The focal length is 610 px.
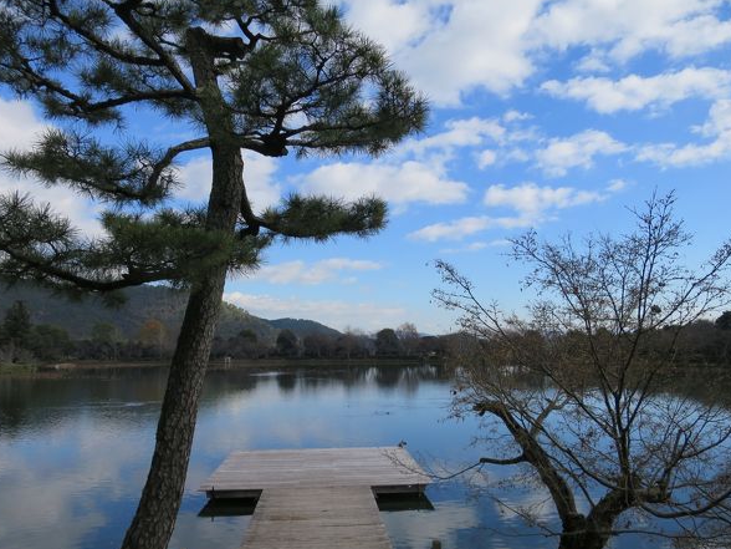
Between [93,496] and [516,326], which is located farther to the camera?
[93,496]

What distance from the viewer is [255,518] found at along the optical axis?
789cm

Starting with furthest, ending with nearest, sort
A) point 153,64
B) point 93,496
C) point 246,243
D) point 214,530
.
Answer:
1. point 93,496
2. point 214,530
3. point 153,64
4. point 246,243

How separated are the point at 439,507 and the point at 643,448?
259 inches

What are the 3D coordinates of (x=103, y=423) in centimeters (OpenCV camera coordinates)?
(-821, 468, 1929)

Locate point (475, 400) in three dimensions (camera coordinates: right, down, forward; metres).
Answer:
(0.84, 0.96, 4.68)

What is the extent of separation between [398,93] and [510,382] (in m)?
2.36

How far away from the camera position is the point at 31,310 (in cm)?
5485

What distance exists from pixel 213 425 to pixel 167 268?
17594mm

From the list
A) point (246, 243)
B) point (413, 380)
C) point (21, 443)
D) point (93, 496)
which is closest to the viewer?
point (246, 243)

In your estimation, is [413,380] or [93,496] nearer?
[93,496]

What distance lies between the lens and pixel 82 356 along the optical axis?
58.2 metres

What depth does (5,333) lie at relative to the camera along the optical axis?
4454cm

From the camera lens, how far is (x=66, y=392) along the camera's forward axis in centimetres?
2987

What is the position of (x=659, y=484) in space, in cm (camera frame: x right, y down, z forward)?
(162, 116, 338)

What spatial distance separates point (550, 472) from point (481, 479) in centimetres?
759

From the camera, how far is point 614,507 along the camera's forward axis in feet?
12.9

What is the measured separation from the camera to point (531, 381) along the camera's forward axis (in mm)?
4892

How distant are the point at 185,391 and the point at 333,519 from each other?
15.9 feet

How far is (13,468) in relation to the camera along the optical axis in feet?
43.1

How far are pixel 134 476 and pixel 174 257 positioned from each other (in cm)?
1106

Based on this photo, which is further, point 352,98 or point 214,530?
point 214,530

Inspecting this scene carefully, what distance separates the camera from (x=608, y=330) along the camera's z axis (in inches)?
141
